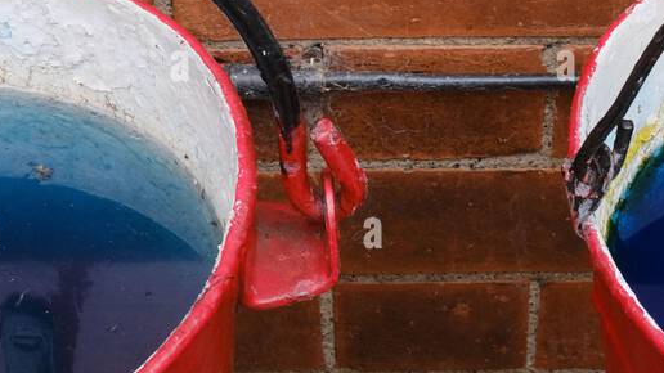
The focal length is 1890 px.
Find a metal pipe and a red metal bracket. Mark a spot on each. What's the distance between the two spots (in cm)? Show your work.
Metal pipe: pixel (400, 84), depth: about 85.0 cm
Red metal bracket: pixel (303, 225), depth: about 68.0 cm
Gap across the image: about 5.5 cm
Depth gap = 85.0 - 68.0 = 17.0 cm
Straight-line distance = sqrt(gap across the image^2 + depth gap^2) = sqrt(5.5^2 + 17.0^2) = 17.9 cm
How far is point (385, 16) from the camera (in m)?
0.844
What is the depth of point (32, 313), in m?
0.723
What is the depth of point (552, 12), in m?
0.845
